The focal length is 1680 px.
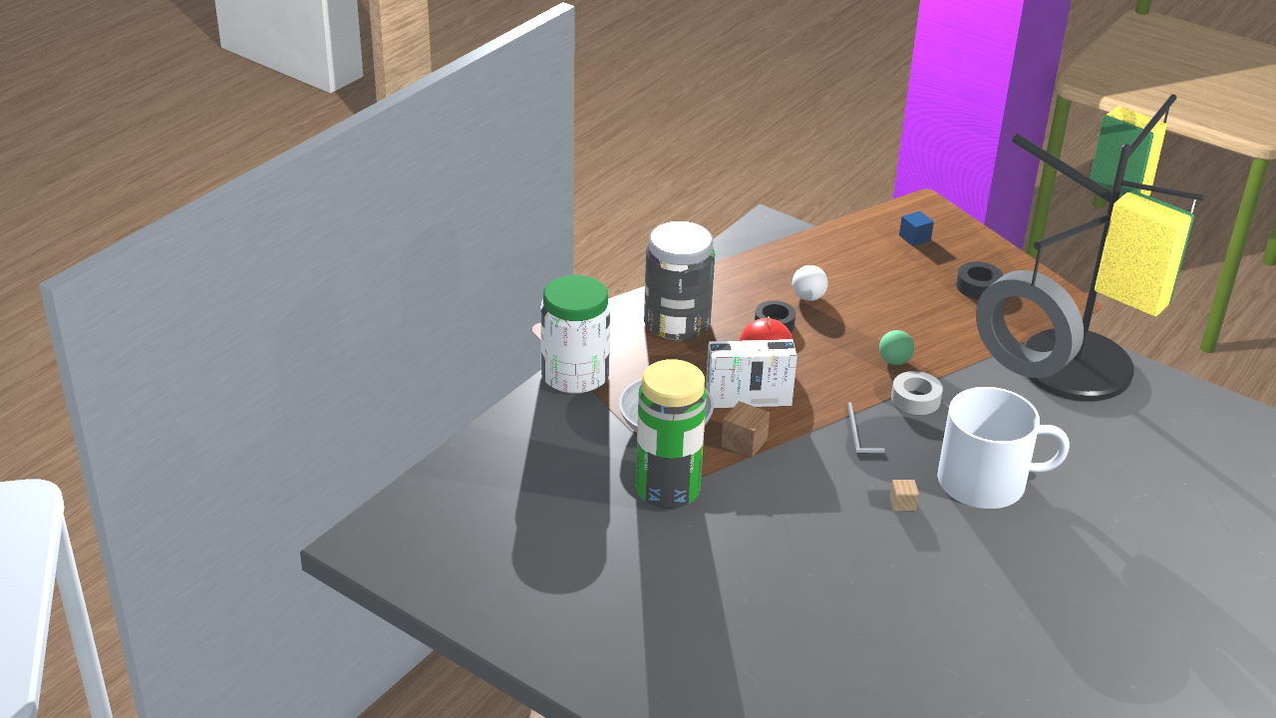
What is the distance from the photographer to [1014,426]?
5.797 ft

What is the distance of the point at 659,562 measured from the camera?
166.1cm

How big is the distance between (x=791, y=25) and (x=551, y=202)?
2.151 metres

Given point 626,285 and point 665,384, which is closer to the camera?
point 665,384

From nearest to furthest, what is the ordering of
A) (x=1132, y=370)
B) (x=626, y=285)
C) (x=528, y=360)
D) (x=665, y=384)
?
(x=665, y=384)
(x=1132, y=370)
(x=528, y=360)
(x=626, y=285)

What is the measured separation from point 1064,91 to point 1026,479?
1602 mm

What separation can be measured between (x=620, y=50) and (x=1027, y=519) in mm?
2713

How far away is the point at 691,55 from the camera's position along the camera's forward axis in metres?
4.220

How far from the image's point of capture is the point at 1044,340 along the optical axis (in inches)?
76.86

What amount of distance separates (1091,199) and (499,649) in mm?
2508

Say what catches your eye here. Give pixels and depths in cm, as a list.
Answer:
- jar (575, 334): 181.5 cm
- sponge (1122, 134): 181.9 cm

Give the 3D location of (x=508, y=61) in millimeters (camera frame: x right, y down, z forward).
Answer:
(-167, -385, 2175)

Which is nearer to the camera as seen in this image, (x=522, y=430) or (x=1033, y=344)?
(x=522, y=430)

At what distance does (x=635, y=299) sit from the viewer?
6.626ft

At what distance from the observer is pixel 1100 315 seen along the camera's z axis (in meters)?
3.359

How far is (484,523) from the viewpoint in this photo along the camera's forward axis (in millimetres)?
1700

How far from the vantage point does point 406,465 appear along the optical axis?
2337mm

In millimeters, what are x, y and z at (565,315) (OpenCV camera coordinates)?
(-78, -47, 1805)
